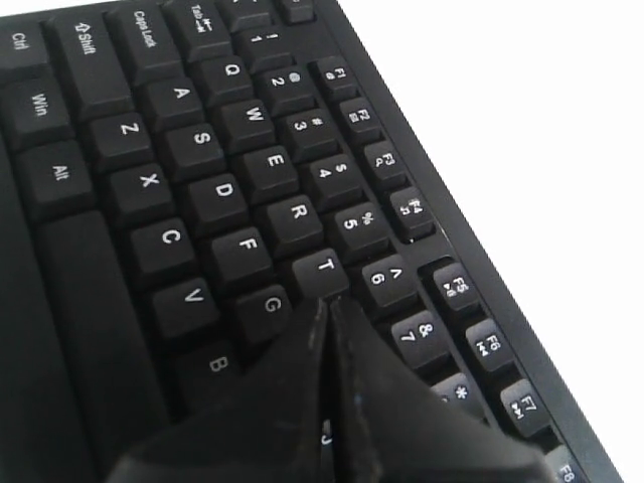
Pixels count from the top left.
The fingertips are 38 mm off the work surface.
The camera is 156 mm above the work surface.
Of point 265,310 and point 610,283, point 265,310 is higher.
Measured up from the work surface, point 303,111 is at 23 mm.
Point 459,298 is 27 mm above the work surface.
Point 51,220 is 18 mm above the work surface.
